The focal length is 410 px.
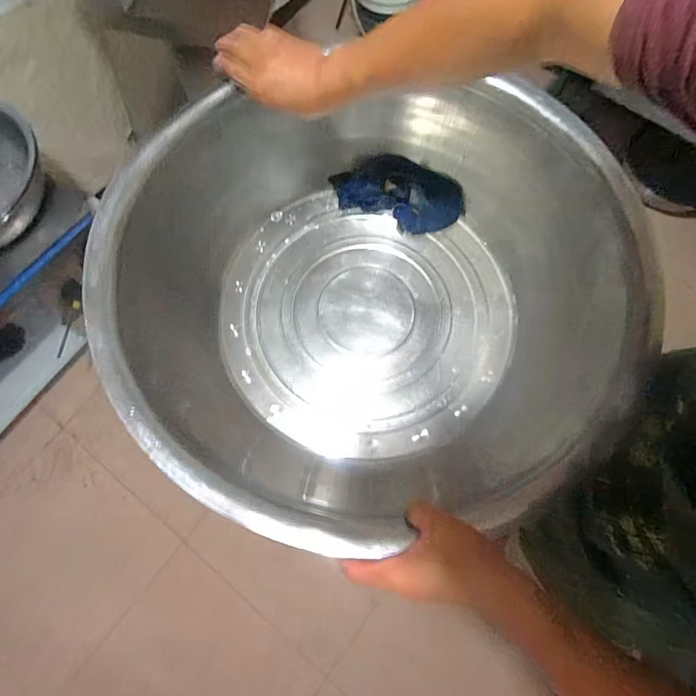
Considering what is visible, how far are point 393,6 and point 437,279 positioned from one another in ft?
4.559

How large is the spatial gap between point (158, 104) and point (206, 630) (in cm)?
181.1

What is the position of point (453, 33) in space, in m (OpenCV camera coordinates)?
(0.095, -0.284, 0.373)

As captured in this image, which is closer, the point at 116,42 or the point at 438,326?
the point at 438,326

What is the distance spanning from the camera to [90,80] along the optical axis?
54.85 inches

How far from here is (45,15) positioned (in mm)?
1230

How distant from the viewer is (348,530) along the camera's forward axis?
1.265 ft

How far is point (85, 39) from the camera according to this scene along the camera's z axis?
52.19 inches

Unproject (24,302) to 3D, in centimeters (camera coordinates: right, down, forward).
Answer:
(-104.1, -14.8, 132.6)

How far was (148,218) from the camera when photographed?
0.592 meters

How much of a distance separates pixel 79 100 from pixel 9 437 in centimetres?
117.6

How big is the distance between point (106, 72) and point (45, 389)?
3.576ft

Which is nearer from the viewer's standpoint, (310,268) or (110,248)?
(110,248)

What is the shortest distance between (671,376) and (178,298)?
2.030ft

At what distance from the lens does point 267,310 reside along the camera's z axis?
2.049ft

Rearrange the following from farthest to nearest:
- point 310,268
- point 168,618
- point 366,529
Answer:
point 168,618 → point 310,268 → point 366,529

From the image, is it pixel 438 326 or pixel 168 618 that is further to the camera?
pixel 168 618

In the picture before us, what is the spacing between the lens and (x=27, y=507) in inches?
53.71

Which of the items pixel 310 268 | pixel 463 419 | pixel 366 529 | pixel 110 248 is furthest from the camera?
pixel 310 268

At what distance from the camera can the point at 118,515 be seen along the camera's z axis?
1.366 m

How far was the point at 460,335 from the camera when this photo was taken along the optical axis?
2.040ft

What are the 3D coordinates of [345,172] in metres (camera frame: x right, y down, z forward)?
(-0.004, -0.289, 0.679)

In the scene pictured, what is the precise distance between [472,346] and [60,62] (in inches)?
63.10
